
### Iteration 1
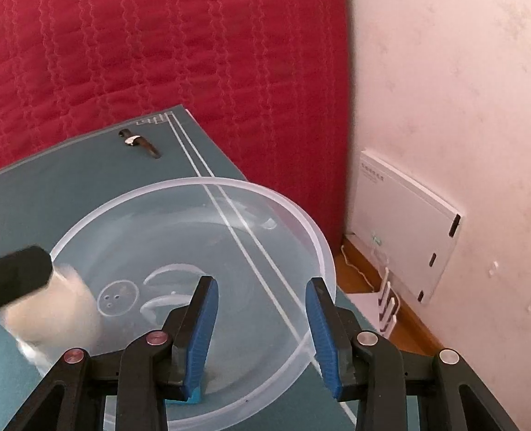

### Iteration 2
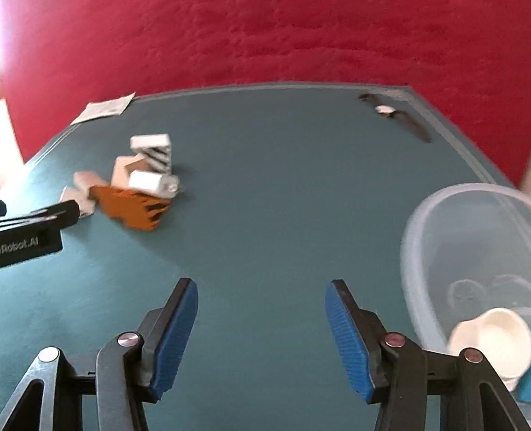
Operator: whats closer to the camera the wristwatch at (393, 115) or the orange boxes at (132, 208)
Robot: Closer: the orange boxes
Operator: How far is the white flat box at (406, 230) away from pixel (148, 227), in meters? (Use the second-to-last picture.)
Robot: ~0.726 metres
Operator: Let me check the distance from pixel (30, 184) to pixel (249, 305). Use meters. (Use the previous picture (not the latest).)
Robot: Close to 0.457 metres.
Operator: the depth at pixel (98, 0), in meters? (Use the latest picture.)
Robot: Roughly 0.446 metres.
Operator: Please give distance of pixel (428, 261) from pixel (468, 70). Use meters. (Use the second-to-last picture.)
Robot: My estimate is 0.509 metres.
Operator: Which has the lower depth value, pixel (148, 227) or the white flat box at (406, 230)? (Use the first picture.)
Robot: It's pixel (148, 227).
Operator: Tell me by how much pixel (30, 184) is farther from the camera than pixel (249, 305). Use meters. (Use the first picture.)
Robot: Just about 0.182 metres.
